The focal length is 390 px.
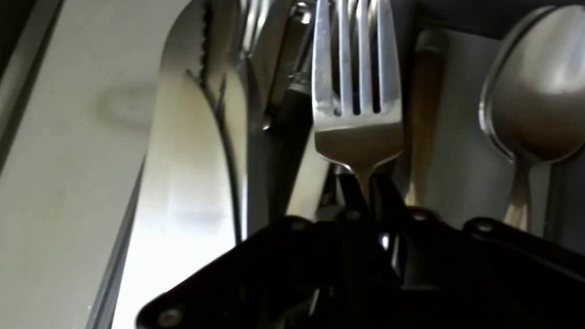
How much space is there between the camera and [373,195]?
0.158 meters

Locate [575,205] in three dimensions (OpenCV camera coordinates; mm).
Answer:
(143, 21, 199)

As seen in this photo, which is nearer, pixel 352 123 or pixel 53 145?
pixel 352 123

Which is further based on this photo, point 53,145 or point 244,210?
point 53,145

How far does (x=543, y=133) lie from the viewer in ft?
0.650

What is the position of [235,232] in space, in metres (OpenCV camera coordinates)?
(-0.027, 0.032, 0.184)

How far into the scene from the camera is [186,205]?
0.615ft

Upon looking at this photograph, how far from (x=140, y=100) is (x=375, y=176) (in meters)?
0.141

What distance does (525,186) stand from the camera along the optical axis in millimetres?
197

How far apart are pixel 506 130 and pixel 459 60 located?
0.050 meters

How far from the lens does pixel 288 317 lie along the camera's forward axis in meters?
0.117

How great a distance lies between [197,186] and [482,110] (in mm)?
152

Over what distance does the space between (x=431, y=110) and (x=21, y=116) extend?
0.229 metres

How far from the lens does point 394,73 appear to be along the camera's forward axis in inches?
6.67

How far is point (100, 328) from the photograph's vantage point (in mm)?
191

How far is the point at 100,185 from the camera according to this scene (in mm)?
212
